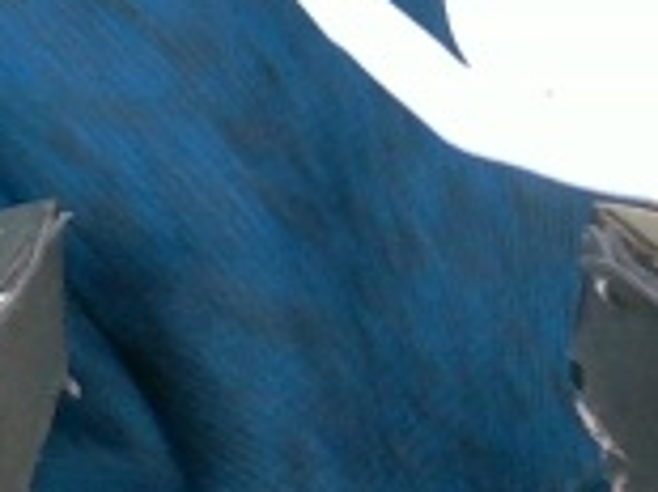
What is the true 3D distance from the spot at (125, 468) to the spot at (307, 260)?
0.048 m
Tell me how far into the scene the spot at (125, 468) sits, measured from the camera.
0.116 m
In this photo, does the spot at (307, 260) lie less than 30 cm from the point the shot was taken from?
yes
